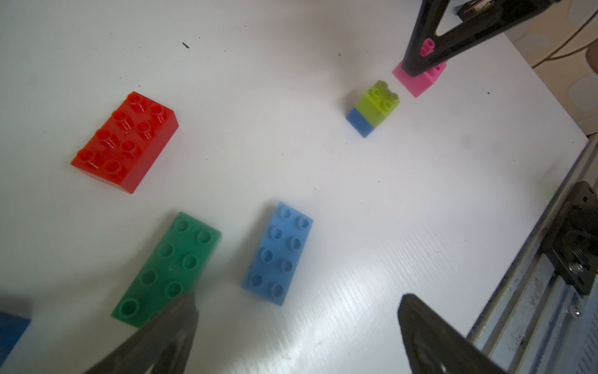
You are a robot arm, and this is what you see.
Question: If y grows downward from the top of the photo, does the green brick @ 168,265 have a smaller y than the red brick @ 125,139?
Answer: No

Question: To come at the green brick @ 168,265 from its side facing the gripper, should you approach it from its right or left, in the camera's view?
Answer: Right

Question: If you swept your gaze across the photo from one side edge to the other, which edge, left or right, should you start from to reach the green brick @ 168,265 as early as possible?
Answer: Left

